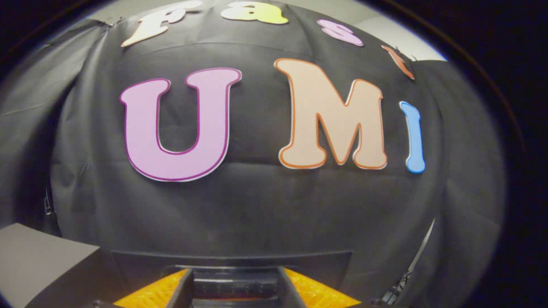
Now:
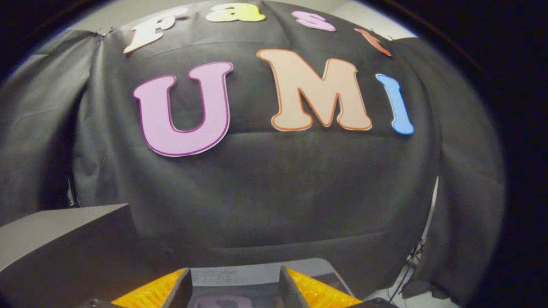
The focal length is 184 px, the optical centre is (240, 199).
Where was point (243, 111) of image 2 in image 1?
[245, 135]
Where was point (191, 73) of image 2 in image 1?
[190, 79]
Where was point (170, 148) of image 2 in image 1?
[154, 169]
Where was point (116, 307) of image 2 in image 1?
on the gripper
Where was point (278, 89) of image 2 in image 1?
[293, 111]
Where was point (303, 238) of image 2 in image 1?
hidden
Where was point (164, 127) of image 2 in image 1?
[150, 144]
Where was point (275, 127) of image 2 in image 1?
[282, 163]
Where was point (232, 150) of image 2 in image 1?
[227, 182]
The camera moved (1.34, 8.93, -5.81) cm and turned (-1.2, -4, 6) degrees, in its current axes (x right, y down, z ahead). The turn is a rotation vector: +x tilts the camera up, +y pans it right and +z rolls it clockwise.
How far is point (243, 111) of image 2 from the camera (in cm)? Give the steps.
Match in image 1: (245, 135)
Lens distortion: too large to triangulate
Depth by eye ~ 39.5 cm
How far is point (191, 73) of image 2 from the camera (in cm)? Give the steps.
Match in image 1: (190, 79)
Lens distortion: too large to triangulate
Depth by eye ~ 36.4 cm
